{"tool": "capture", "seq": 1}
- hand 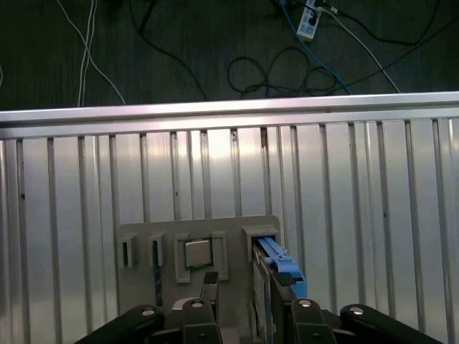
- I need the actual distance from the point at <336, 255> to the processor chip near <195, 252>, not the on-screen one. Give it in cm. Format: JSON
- {"result_cm": 18.9}
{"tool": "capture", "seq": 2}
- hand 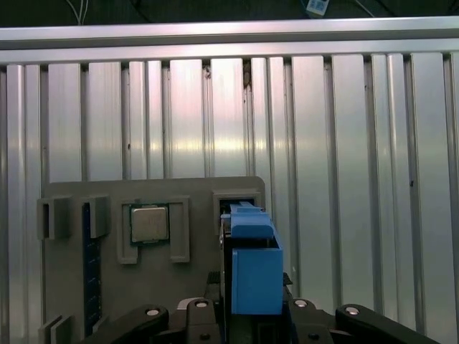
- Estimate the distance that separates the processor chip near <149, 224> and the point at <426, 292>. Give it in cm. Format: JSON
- {"result_cm": 27.3}
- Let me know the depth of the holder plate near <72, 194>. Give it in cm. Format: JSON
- {"result_cm": 26.4}
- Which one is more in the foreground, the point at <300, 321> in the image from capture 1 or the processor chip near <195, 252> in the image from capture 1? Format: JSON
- {"result": "point at <300, 321> in the image from capture 1"}
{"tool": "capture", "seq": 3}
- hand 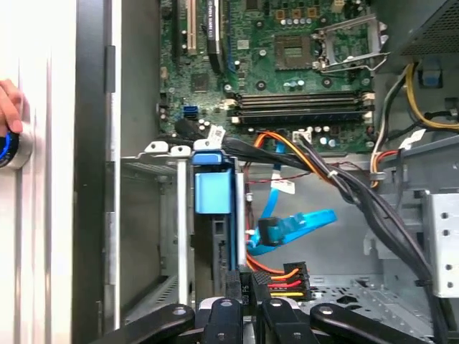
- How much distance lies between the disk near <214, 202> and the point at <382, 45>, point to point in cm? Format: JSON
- {"result_cm": 25.6}
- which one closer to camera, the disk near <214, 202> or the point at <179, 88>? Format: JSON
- {"result": "disk near <214, 202>"}
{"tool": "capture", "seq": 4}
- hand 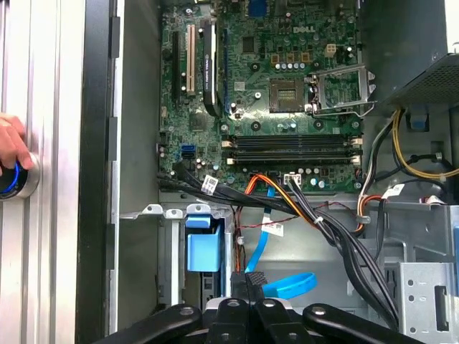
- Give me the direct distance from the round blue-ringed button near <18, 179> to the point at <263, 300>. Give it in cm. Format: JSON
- {"result_cm": 37.6}
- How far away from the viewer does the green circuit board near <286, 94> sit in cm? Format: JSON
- {"result_cm": 34.6}
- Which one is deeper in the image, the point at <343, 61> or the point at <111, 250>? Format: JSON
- {"result": "point at <343, 61>"}
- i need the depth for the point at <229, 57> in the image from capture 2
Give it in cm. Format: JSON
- {"result_cm": 28.1}
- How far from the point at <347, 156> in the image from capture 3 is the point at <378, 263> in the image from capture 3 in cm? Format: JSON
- {"result_cm": 12.7}
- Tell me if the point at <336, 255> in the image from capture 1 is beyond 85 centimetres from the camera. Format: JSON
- {"result": false}
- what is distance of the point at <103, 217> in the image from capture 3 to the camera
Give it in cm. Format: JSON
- {"result_cm": 17.4}
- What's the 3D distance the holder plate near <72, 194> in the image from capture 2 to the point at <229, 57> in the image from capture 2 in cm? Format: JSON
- {"result_cm": 20.0}
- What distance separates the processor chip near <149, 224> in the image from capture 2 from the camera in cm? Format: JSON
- {"result_cm": 25.5}
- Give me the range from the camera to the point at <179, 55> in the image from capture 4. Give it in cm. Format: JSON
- {"result_cm": 35.7}
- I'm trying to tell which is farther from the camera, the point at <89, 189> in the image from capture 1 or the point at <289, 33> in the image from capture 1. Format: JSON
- {"result": "point at <289, 33> in the image from capture 1"}
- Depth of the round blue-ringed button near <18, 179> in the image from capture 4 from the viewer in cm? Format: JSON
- {"result_cm": 36.3}
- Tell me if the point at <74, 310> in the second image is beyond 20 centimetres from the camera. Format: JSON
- {"result": true}
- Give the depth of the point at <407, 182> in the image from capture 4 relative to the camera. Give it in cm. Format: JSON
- {"result_cm": 31.5}
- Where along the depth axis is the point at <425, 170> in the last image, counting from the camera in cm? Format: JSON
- {"result_cm": 33.4}
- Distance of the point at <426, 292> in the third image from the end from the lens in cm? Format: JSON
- {"result_cm": 27.4}
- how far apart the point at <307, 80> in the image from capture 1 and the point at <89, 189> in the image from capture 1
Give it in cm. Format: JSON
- {"result_cm": 110.5}
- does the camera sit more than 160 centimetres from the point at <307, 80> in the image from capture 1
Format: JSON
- {"result": false}
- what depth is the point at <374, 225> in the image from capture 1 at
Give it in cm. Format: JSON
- {"result_cm": 38.3}
